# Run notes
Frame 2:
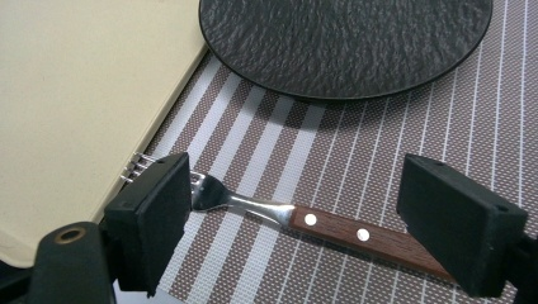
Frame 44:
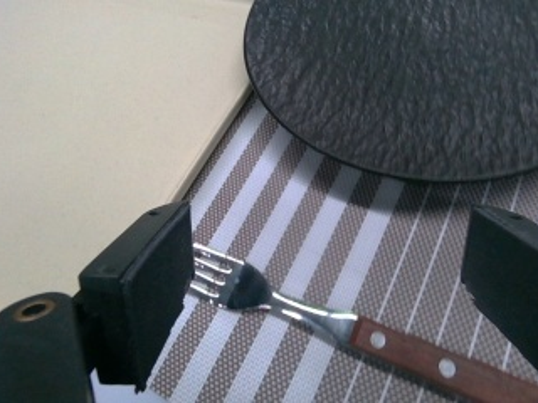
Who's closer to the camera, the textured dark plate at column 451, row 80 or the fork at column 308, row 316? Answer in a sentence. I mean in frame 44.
When the textured dark plate at column 451, row 80 and the fork at column 308, row 316 are compared by distance to the camera, the closer is the fork.

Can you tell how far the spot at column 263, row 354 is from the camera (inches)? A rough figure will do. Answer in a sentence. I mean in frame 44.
Looking through the camera, the spot at column 263, row 354 is about 6 in away.

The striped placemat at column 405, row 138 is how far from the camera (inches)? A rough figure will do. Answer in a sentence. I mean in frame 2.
Looking through the camera, the striped placemat at column 405, row 138 is about 7 in away.

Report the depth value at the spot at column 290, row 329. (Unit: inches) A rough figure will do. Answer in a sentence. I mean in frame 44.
From the lens, the spot at column 290, row 329 is about 6 in away.

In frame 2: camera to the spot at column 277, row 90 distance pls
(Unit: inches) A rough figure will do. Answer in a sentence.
The camera sees the spot at column 277, row 90 at a depth of 7 in.

